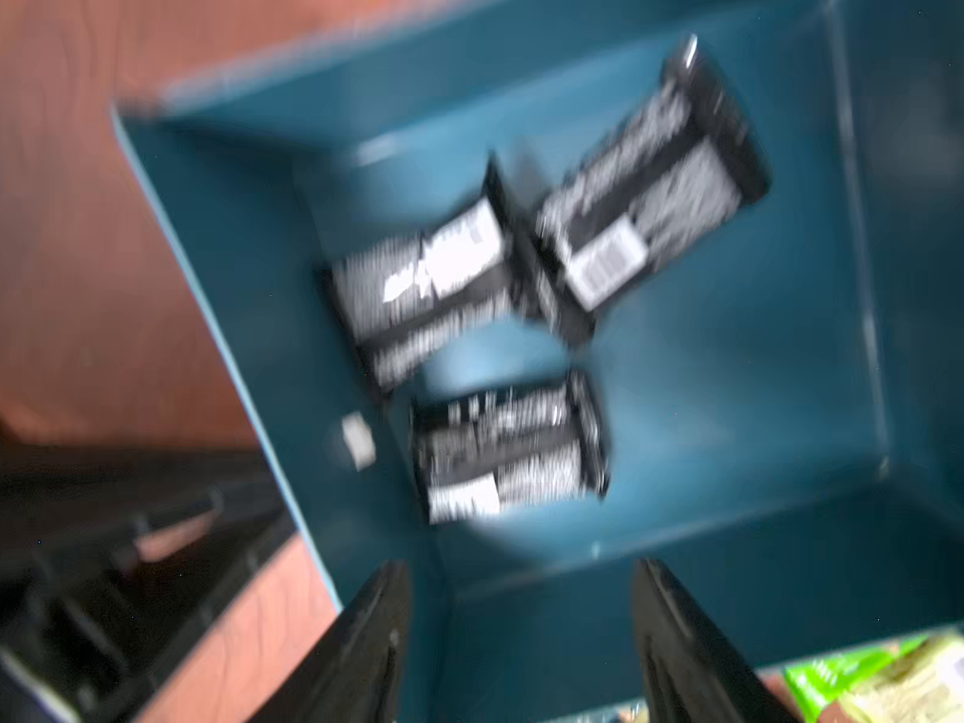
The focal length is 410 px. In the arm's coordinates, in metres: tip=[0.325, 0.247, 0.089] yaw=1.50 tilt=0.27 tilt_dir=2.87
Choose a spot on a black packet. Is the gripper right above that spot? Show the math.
Black packet: pixel (513, 445)
Where the gripper would land: (522, 468)
Gap right in the picture ≈ -0.004 m
Gap up in the picture ≈ 0.008 m
Picture right, in the arm's axes = (cos(yaw), sin(yaw)) = (cos(1.50), sin(1.50)) = (0.071, 0.997)
Picture up, in the arm's axes = (-sin(yaw), cos(yaw)) = (-0.997, 0.071)
Move = gap right * picture right + gap up * picture up = -0.004 * (0.071, 0.997) + 0.008 * (-0.997, 0.071) = (-0.008, -0.003) m
New position = tip + move = (0.325, 0.247) + (-0.008, -0.003) = (0.317, 0.244) m
Distance to move = sqrt((-0.008)^2 + (-0.003)^2) = 0.009 m
Lined up (within 0.02 m)? 0.009 < 0.02, so yes
